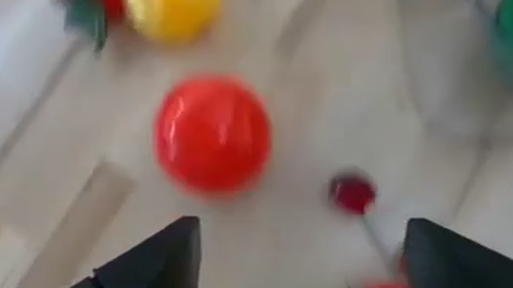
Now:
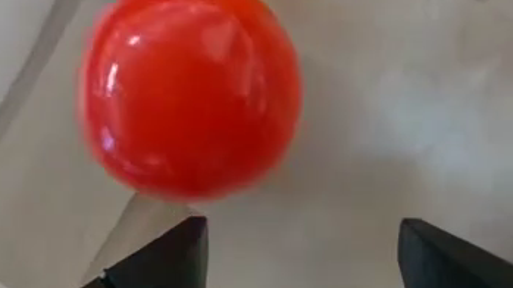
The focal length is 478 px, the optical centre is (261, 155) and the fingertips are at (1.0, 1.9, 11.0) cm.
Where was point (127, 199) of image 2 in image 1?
[93, 169]
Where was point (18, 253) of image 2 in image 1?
[23, 209]
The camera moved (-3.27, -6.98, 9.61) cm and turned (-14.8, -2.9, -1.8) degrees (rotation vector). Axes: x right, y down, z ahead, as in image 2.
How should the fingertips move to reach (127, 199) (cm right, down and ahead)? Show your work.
Same point in image 1: (93, 169)
Lens distortion: small
Corrected for the turn = (93, 169) rotated by (14.8, 2.9, 1.8) degrees = (117, 39)
Shift in y = 39 - 199 = -160 px
Pixels from centre = 39 - 155 = -116 px
Depth = (focal length * move down - pixels from centre * move ahead) / shift = (478 * (-6.98) - (-116) * 9.61) / (-160) = (-3336.44 - (-1114.76)) / (-160) = -2221.68 / (-160) = 13.9 cm
Right of the camera = (x - centre x) * depth / focal length = (127 - 261) * 13.9 / 478 = -3.9 cm
Down from the camera = (y - centre y) * depth / focal length = (199 - 155) * 13.9 / 478 = 1.3 cm
Offset = (right, down, depth) - fingertips = (-3.9, 1.3, 13.9) - (1.0, 1.9, 11.0) = (-4.9, -0.6, 2.9) cm
Between the fingers? no
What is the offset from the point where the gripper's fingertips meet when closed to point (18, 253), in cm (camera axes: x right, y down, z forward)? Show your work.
Same point in image 1: (23, 209)
Lens distortion: small
Corrected for the turn = (23, 209) rotated by (14.8, 2.9, 1.8) degrees = (52, 78)
Shift in y = 78 - 253 = -175 px
Pixels from centre = 78 - 155 = -77 px
Depth = (focal length * move down - pixels from centre * move ahead) / shift = (478 * (-6.98) - (-77) * 9.61) / (-175) = (-3336.44 - (-739.97)) / (-175) = -2596.47 / (-175) = 14.8 cm
Right of the camera = (x - centre x) * depth / focal length = (18 - 261) * 14.8 / 478 = -7.5 cm
Down from the camera = (y - centre y) * depth / focal length = (253 - 155) * 14.8 / 478 = 3.0 cm
Offset = (right, down, depth) - fingertips = (-7.5, 3.0, 14.8) - (1.0, 1.9, 11.0) = (-8.5, 1.1, 3.8) cm
Between the fingers? no
